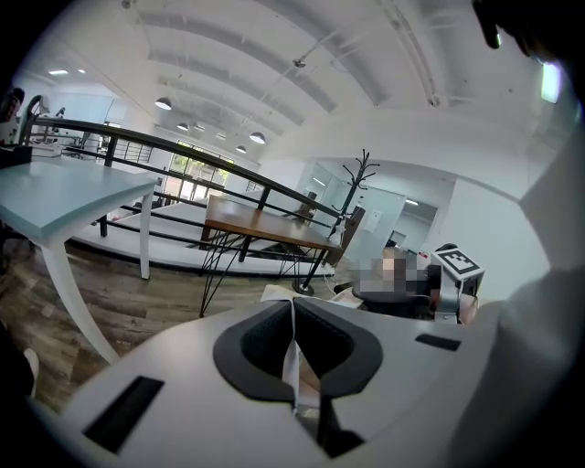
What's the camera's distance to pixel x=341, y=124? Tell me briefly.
Measured from the camera, pixel x=341, y=124 is 265.9 centimetres away.
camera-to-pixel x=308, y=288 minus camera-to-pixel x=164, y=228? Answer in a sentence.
The camera's distance to pixel x=308, y=288 is greater than its distance to pixel x=164, y=228 by 63.3 centimetres.
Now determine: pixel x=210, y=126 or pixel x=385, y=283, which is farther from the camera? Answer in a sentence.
Looking at pixel x=210, y=126 and pixel x=385, y=283, the one further back is pixel x=210, y=126.
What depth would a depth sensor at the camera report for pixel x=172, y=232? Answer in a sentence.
Seen from the camera, pixel x=172, y=232 lies at a depth of 102.7 centimetres.
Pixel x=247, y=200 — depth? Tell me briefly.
The image puts pixel x=247, y=200 at a depth of 117.2 centimetres.
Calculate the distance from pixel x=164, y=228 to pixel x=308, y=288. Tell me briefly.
Pixel x=164, y=228 and pixel x=308, y=288 sit about 164.9 centimetres from each other.
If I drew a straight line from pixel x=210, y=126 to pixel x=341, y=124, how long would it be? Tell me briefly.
Straight-line distance, pixel x=210, y=126 to pixel x=341, y=124: 493.4 centimetres.
